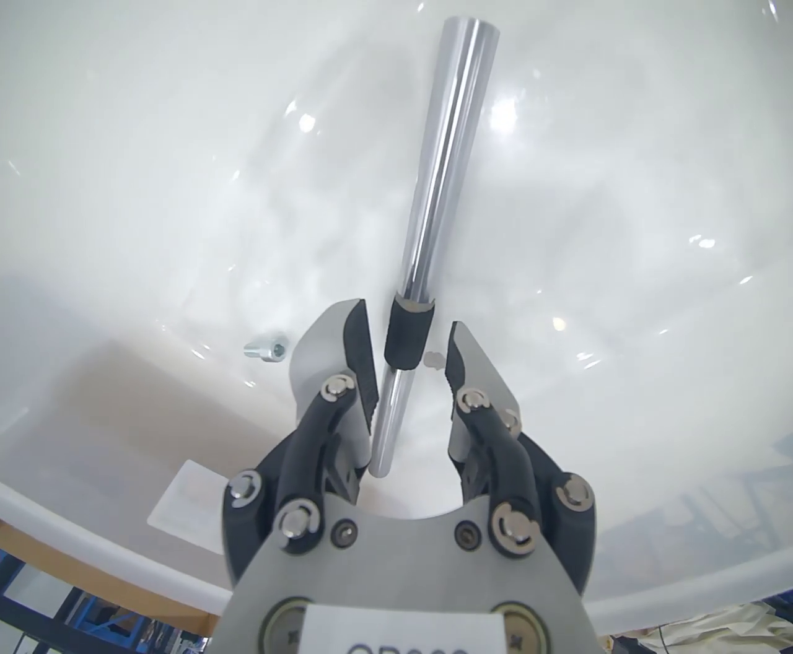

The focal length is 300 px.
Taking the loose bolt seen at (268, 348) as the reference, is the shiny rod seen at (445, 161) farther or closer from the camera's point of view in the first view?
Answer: closer
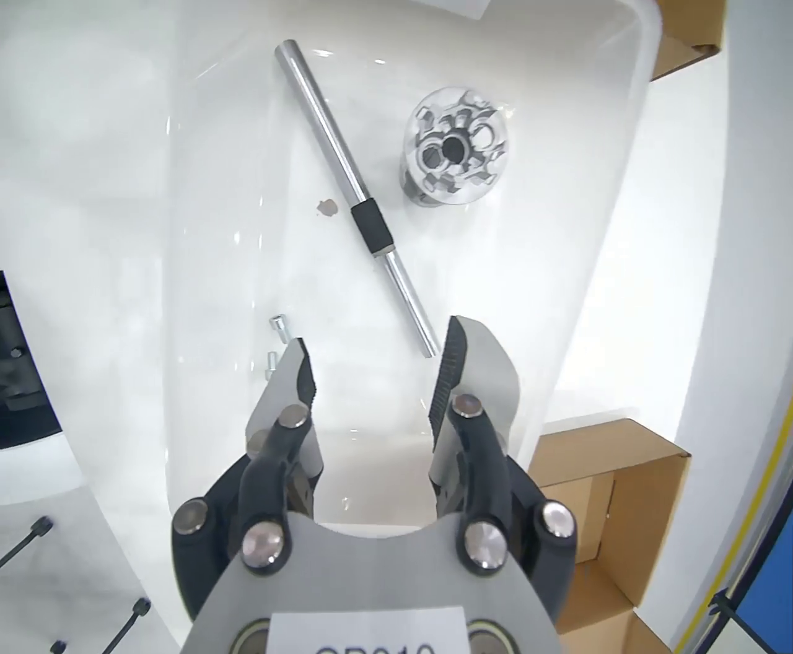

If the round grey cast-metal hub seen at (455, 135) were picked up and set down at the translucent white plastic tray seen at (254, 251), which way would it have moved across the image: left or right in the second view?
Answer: left
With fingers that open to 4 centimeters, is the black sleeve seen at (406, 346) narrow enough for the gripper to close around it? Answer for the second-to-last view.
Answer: yes
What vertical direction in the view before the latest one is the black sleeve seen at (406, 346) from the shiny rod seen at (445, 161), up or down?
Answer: down
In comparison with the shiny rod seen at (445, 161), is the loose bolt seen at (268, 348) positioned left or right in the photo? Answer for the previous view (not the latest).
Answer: left
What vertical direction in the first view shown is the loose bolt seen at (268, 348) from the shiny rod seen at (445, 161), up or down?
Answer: down
